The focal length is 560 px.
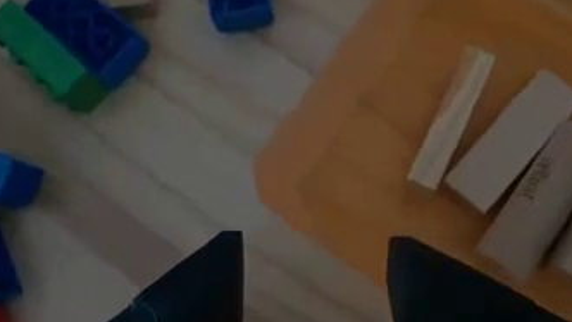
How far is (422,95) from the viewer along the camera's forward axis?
295 mm

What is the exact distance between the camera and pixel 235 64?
30.7 centimetres

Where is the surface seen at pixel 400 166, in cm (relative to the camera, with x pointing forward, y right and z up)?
(28.8, 5.8, -0.3)

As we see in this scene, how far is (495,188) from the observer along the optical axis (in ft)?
0.867

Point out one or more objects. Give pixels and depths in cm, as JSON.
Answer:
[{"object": "blue-and-green block", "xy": [71, 35], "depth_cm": 29.1}]

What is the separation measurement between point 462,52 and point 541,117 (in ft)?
0.179

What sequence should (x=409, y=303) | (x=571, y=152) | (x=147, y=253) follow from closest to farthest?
1. (x=409, y=303)
2. (x=571, y=152)
3. (x=147, y=253)

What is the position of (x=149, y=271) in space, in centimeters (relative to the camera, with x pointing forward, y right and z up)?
(28.7, -7.1, -5.7)

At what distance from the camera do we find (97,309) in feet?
0.936

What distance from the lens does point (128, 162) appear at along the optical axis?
300mm

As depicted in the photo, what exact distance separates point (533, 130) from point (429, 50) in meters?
0.068

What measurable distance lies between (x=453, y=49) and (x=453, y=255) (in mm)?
108

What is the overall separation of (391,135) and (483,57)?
5.8cm

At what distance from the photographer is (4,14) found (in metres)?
0.290

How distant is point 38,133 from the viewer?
1.011 ft

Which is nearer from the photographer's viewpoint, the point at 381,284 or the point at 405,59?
the point at 381,284

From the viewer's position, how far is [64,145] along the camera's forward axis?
30.5 cm

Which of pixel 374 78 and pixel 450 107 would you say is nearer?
pixel 450 107
